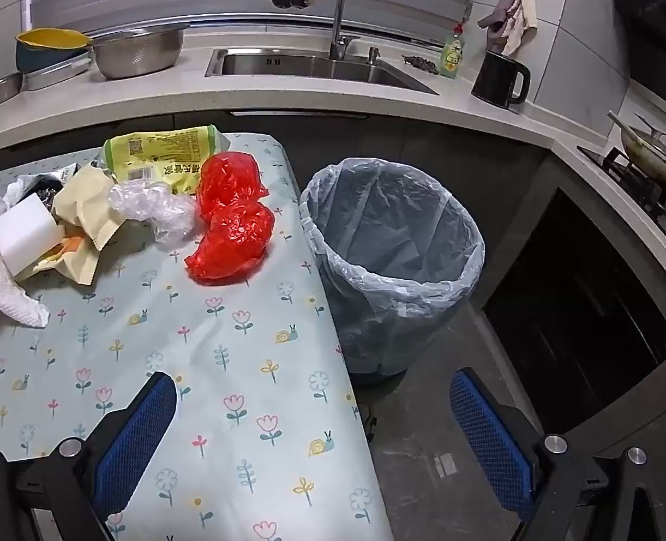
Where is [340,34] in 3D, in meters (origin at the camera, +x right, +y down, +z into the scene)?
(0.036, -0.777, 0.919)

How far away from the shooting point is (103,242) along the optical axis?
267 mm

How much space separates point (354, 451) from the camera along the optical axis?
0.720 ft

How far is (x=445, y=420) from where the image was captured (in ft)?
3.273

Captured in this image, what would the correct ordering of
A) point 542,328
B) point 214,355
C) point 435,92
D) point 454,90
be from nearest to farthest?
point 214,355 → point 435,92 → point 454,90 → point 542,328

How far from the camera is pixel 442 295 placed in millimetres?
347

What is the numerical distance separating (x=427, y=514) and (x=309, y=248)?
890mm

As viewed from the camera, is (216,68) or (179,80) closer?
(179,80)

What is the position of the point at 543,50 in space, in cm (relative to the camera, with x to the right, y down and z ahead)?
(67.3, -69.4, 74.3)

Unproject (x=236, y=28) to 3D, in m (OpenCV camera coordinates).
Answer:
(-0.313, -0.827, 0.901)

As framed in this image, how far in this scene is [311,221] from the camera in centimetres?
38.3

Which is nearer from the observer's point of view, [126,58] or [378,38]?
[126,58]

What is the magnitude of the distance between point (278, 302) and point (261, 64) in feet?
3.114

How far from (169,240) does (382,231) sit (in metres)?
0.361

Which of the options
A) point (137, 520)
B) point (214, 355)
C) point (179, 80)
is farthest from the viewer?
point (179, 80)

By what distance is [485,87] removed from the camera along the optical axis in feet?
2.804

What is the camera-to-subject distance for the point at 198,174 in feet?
1.299

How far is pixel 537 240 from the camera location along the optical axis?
0.955 meters

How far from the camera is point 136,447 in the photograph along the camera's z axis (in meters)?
0.074

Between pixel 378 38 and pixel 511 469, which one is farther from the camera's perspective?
pixel 378 38

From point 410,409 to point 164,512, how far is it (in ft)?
3.184

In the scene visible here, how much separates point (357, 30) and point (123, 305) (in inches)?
48.07

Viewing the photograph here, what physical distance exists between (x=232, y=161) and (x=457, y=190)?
0.741 meters
